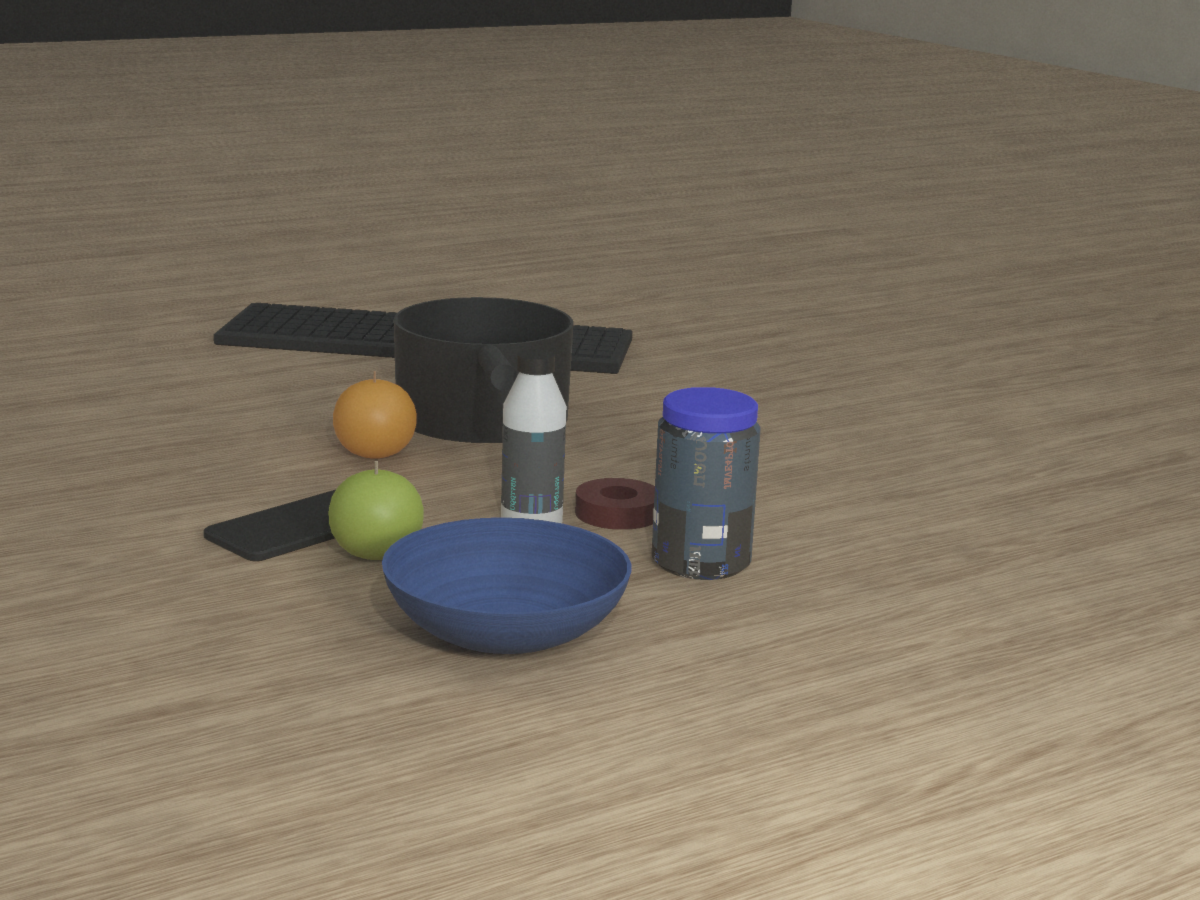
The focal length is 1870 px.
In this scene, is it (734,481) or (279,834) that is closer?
(279,834)

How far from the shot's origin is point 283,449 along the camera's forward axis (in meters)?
1.691

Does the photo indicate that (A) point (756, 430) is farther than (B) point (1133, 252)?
No

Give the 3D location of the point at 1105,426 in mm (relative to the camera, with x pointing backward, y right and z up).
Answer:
(-1846, 498, 23)

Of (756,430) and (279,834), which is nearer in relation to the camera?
(279,834)

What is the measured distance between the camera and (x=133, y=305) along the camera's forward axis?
2.135 metres

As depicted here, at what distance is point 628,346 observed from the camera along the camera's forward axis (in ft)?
6.678

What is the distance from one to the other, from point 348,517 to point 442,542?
0.083 meters

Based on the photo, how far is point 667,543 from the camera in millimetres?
1441

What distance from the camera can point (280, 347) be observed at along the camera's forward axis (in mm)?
1988

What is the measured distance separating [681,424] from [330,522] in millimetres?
281

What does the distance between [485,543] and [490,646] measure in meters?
0.149

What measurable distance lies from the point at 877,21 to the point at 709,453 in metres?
3.852

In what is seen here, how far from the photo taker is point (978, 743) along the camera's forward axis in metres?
1.207

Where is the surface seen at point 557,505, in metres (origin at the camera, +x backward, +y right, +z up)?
(-1.531, -0.035, -0.045)

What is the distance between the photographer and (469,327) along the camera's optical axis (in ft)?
6.098

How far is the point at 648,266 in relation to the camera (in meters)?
2.408
